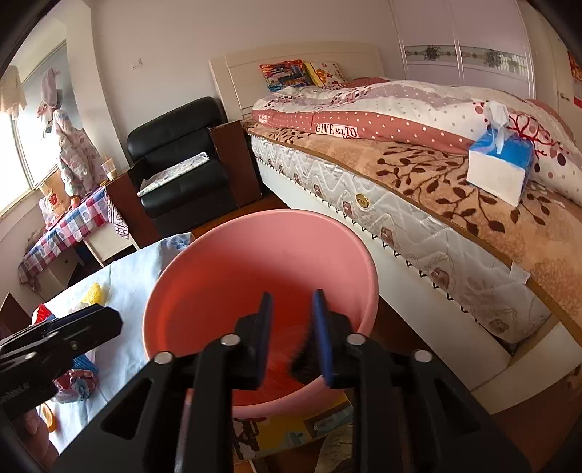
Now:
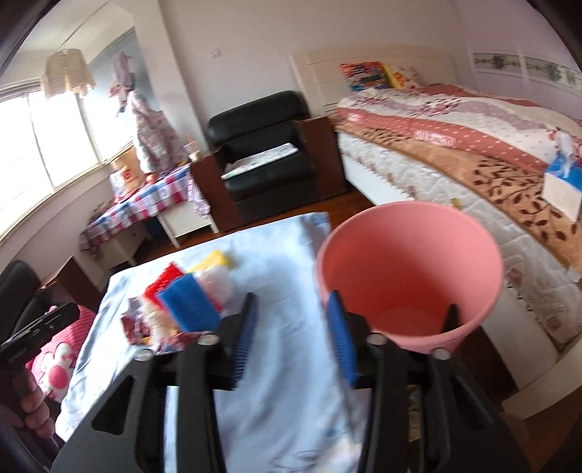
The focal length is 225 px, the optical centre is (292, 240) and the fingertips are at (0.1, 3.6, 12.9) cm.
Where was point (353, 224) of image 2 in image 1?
[200, 246]
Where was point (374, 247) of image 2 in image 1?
[238, 269]
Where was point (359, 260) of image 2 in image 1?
[216, 287]
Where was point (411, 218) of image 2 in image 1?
[275, 231]
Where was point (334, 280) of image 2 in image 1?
[176, 316]
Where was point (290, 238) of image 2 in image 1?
[148, 267]
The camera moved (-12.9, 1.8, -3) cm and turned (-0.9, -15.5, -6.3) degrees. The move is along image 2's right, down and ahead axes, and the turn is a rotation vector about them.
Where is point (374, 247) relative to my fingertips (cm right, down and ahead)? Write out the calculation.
Same point in image 1: (238, 269)
Lens distortion: too large to triangulate
Depth ≈ 33.3 cm
Right of the camera ≈ 12.8 cm
Down from the camera ≈ 1.2 cm
From the fingertips = (right, down, depth) - fingertips = (12.8, 1.2, 33.3) - (0.1, 3.6, 12.9) = (12.7, -2.4, 20.4) cm
Between the fingers? no
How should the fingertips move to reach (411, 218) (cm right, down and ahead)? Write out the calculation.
Same point in image 1: (275, 231)
Lens distortion: too large to triangulate
Depth ≈ 30.9 cm
Right of the camera ≈ 18.2 cm
Down from the camera ≈ -3.3 cm
From the fingertips = (right, down, depth) - fingertips = (18.2, -3.3, 30.9) - (0.1, 3.6, 12.9) = (18.1, -6.9, 18.0) cm
Between the fingers? no
